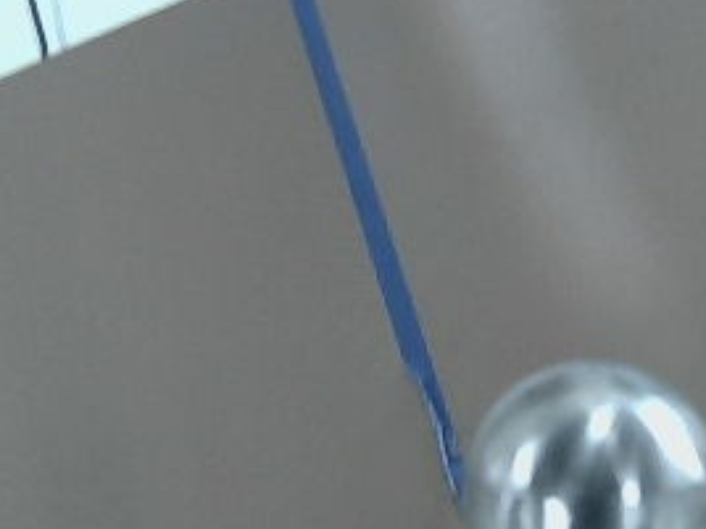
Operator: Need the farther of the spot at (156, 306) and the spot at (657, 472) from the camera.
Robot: the spot at (156, 306)
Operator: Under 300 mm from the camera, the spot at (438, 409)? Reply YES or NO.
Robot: NO
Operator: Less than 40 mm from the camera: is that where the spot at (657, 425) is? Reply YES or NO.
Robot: NO
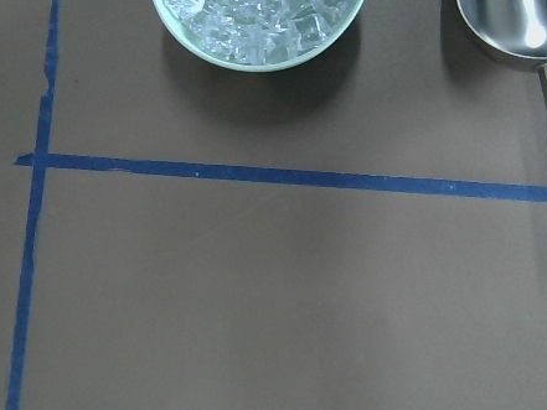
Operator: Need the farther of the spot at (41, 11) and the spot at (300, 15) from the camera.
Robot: the spot at (41, 11)
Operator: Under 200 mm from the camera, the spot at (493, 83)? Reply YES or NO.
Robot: NO
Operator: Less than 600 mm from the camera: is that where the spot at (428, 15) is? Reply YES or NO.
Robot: YES
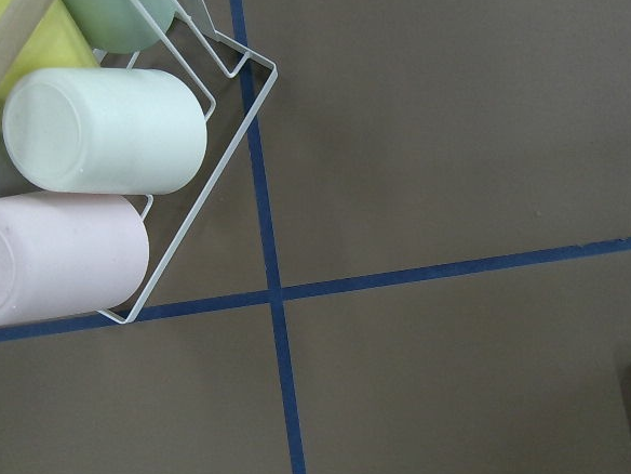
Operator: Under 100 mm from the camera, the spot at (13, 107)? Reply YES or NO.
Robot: NO
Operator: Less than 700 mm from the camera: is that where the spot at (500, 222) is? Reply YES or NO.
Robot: YES
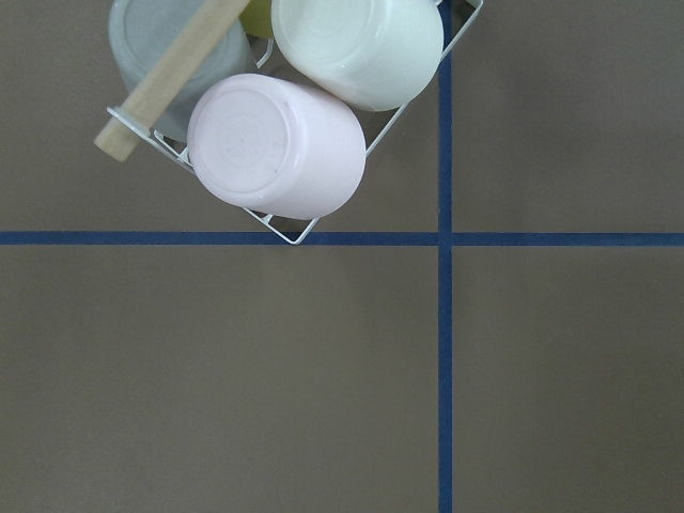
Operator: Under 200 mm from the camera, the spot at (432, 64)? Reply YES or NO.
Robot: NO
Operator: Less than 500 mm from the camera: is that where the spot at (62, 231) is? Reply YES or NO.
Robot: YES
